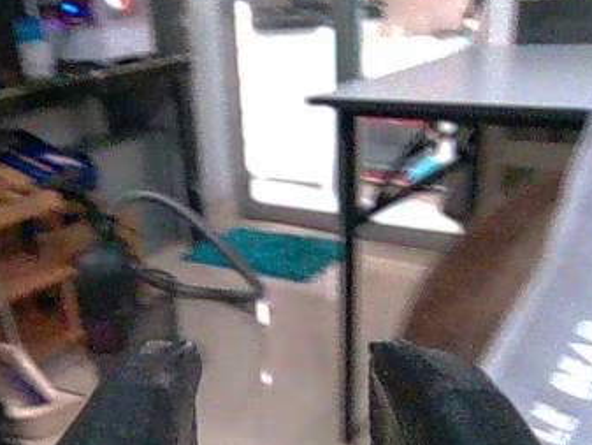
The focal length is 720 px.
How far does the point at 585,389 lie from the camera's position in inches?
20.51

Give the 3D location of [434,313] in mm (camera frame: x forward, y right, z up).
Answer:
(680, 129, -87)

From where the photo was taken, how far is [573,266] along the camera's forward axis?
57.7cm

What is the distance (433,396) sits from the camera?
7.8 centimetres

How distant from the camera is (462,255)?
0.719 meters

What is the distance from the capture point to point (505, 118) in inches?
39.53

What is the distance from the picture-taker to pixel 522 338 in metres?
0.559

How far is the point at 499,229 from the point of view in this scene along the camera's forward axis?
72.6 cm

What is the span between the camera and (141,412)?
0.238ft

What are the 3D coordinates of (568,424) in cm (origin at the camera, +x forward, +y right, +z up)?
(51.2, 19.2, -14.3)

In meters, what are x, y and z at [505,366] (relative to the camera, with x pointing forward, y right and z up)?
(0.553, 0.159, -0.111)

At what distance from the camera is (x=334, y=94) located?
1.168 m
